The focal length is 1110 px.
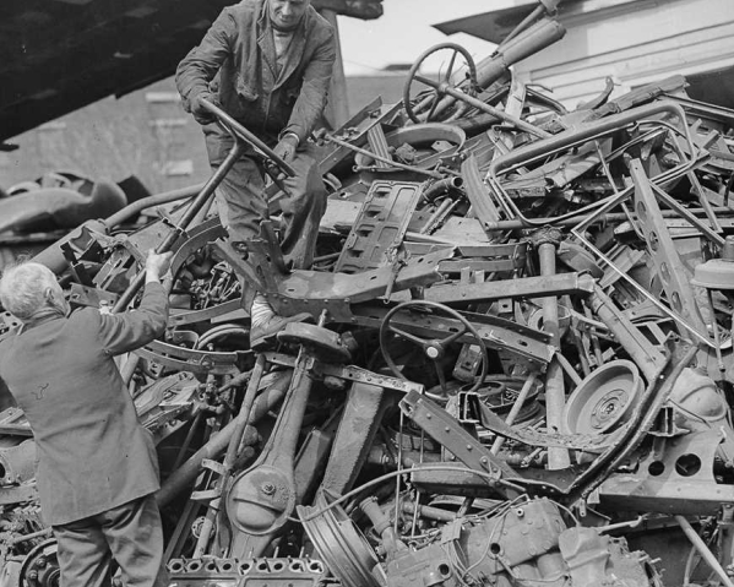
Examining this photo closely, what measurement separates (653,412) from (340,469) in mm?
1447

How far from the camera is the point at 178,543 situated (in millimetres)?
5148

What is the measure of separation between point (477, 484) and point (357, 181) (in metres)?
2.76

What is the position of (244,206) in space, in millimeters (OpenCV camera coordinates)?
(-619, -439, 5593)

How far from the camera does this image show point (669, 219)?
6118mm

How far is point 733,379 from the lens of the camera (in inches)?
210

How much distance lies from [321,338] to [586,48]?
7360mm

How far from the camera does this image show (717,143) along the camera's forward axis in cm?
737

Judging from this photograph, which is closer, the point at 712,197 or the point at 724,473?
the point at 724,473

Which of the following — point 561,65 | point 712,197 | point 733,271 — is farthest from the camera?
point 561,65

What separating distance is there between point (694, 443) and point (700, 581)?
0.63m

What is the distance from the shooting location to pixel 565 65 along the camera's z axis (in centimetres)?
1153

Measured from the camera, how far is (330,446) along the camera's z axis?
522 cm

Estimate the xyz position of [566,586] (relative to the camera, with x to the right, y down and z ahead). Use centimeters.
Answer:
(71, 104, 394)

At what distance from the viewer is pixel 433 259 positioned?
533 centimetres

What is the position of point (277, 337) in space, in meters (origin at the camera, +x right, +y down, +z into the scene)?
(-0.42, 0.21, 5.16)

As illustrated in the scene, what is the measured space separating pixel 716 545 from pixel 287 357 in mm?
2089

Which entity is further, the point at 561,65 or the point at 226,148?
the point at 561,65

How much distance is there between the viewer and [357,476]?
5.11m

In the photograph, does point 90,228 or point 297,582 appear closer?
point 297,582

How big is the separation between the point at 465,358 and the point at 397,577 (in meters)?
1.43

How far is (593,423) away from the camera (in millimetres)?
4792

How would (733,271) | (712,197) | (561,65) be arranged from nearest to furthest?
(733,271) → (712,197) → (561,65)
